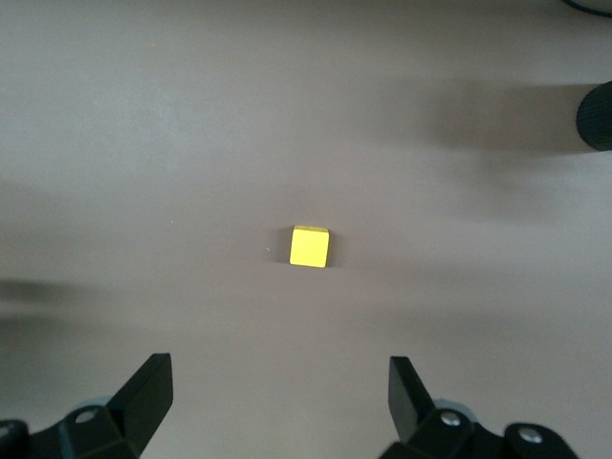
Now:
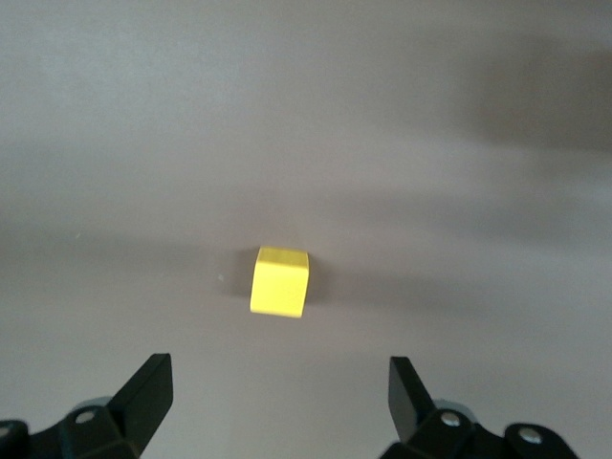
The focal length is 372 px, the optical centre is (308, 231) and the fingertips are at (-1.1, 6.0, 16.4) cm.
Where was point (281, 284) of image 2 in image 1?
[310, 244]
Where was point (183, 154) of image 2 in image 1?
[239, 164]
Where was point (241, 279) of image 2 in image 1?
[282, 248]
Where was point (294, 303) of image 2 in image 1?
[319, 258]
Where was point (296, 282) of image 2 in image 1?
[321, 242]
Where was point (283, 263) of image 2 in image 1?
[311, 230]
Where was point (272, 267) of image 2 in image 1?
[304, 232]
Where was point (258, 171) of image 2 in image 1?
[292, 174]
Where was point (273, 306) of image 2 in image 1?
[305, 261]
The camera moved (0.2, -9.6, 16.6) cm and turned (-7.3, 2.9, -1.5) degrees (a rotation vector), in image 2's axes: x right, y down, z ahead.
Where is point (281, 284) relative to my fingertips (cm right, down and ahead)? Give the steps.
Same point in image 1: (310, 244)
Lens distortion: small
With the camera's turn undone = (310, 244) rotated by (7.3, -2.9, 1.5) degrees = (291, 196)
Parallax in y = 196 - 284 = -88 px
Pixels from centre = 196 - 231 = -35 px
Depth = (focal length × move down - pixels from centre × move ahead) / parallax = (372 × (-9.6) - (-35) × 16.6) / (-88) = (-3571.2 - (-581)) / (-88) = -2990.2 / (-88) = 34.0 cm
Right of the camera = (x - centre x) × depth / focal length = (281 - 308) × 34.0 / 372 = -2.5 cm
Down from the camera = (y - centre y) × depth / focal length = (284 - 231) × 34.0 / 372 = 4.8 cm
From the fingertips = (right, down, depth) - fingertips = (-2.5, 4.8, 34.0) - (-1.1, 6.0, 16.4) = (-1.4, -1.2, 17.6) cm
Would the fingertips close on that exact spot? no
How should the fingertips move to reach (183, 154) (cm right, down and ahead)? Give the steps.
Same point in image 1: (239, 164)
Lens distortion: small
With the camera's turn undone = (239, 164) rotated by (7.3, -2.9, 1.5) degrees = (219, 110)
Parallax in y = 110 - 154 = -44 px
Pixels from centre = 110 - 231 = -121 px
Depth = (focal length × move down - pixels from centre × move ahead) / parallax = (372 × (-9.6) - (-121) × 16.6) / (-44) = (-3571.2 - (-2008.6)) / (-44) = -1562.6 / (-44) = 35.5 cm
Right of the camera = (x - centre x) × depth / focal length = (183 - 308) × 35.5 / 372 = -11.9 cm
Down from the camera = (y - centre y) × depth / focal length = (154 - 231) × 35.5 / 372 = -7.3 cm
From the fingertips = (right, down, depth) - fingertips = (-11.9, -7.3, 35.5) - (-1.1, 6.0, 16.4) = (-10.8, -13.3, 19.1) cm
Would the fingertips close on that exact spot? no
